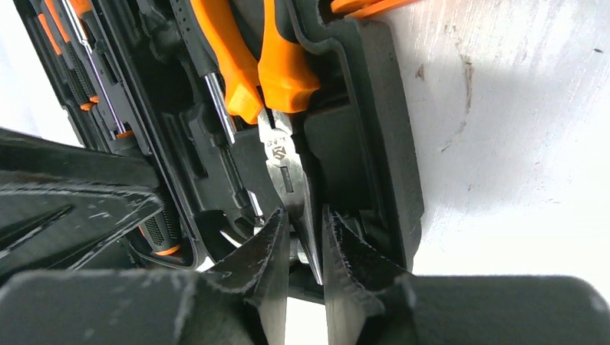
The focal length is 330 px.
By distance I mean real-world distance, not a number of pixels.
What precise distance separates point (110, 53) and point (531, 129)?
219 mm

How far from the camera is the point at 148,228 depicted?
0.25 metres

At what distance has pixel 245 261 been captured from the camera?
3.23 inches

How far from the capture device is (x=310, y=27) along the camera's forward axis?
3.87 inches

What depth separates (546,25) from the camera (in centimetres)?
8.8

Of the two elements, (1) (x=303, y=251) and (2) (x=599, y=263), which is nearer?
(2) (x=599, y=263)

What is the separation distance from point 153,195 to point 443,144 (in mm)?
129

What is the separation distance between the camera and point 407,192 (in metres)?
0.11

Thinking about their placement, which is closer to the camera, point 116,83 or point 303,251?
point 303,251

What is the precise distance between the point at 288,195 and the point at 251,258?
0.05 m

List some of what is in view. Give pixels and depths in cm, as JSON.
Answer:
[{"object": "pliers", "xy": [280, 77], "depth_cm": 11.1}, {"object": "case", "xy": [376, 123], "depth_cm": 9.6}, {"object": "small screwdrivers", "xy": [80, 74], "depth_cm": 24.7}]

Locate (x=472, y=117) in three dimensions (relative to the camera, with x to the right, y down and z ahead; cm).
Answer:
(5.5, -1.8, 10.8)

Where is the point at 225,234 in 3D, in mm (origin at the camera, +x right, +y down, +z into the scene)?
(-50, 38, 203)

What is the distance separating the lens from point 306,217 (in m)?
0.13

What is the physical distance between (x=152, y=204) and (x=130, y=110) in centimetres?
9.5

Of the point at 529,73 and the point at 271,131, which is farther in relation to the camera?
the point at 271,131

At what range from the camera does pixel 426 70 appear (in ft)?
0.37

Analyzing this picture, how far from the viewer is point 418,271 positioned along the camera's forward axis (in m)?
0.15
